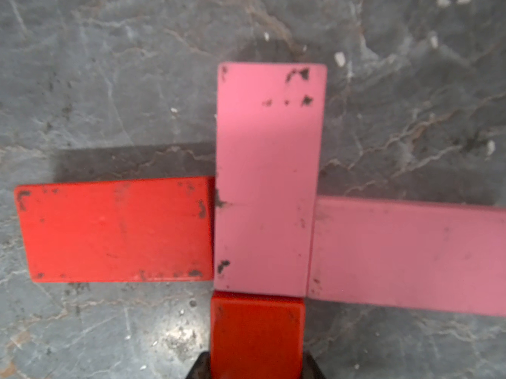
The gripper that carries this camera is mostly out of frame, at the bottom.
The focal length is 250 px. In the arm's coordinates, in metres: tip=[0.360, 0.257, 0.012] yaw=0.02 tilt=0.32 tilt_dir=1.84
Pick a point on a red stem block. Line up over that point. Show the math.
Red stem block: at (257, 346)
Spot straight below the gripper: (260, 364)
Gap right in the picture ≈ 0.000 m
Gap up in the picture ≈ 0.017 m
Picture right, in the arm's axes = (cos(yaw), sin(yaw)) = (cos(0.02), sin(0.02)) = (1.000, 0.020)
Picture up, in the arm's axes = (-sin(yaw), cos(yaw)) = (-0.020, 1.000)
Move = gap right × picture right + gap up × picture up = 0.000 × (1.000, 0.020) + 0.017 × (-0.020, 1.000) = (0.000, 0.017) m
Goal = tip + move = (0.360, 0.257) + (0.000, 0.017) = (0.360, 0.274) m
Length of the move = √(0.000² + 0.017²) = 0.017 m
Already lined up (within 0.02 m)? 0.017 < 0.02, so yes
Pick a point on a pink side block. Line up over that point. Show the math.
Pink side block: at (419, 255)
Spot straight below the gripper: (260, 364)
Gap right in the picture ≈ 0.047 m
Gap up in the picture ≈ 0.044 m
Picture right, in the arm's axes = (cos(yaw), sin(yaw)) = (cos(0.02), sin(0.02)) = (1.000, 0.020)
Picture up, in the arm's axes = (-sin(yaw), cos(yaw)) = (-0.020, 1.000)
Move = gap right × picture right + gap up × picture up = 0.047 × (1.000, 0.020) + 0.044 × (-0.020, 1.000) = (0.046, 0.045) m
Goal = tip + move = (0.360, 0.257) + (0.046, 0.045) = (0.406, 0.302) m
Length of the move = √(0.046² + 0.045²) = 0.064 m
Already lined up (within 0.02 m)? 0.064 ≥ 0.02, so no
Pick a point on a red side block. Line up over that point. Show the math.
Red side block: at (117, 229)
Spot straight below the gripper: (260, 364)
Gap right in the picture ≈ -0.044 m
Gap up in the picture ≈ 0.049 m
Picture right, in the arm's axes = (cos(yaw), sin(yaw)) = (cos(0.02), sin(0.02)) = (1.000, 0.020)
Picture up, in the arm's axes = (-sin(yaw), cos(yaw)) = (-0.020, 1.000)
Move = gap right × picture right + gap up × picture up = -0.044 × (1.000, 0.020) + 0.049 × (-0.020, 1.000) = (-0.045, 0.048) m
Goal = tip + move = (0.360, 0.257) + (-0.045, 0.048) = (0.315, 0.305) m
Length of the move = √((-0.045)² + 0.048²) = 0.066 m
Already lined up (within 0.02 m)? 0.066 ≥ 0.02, so no
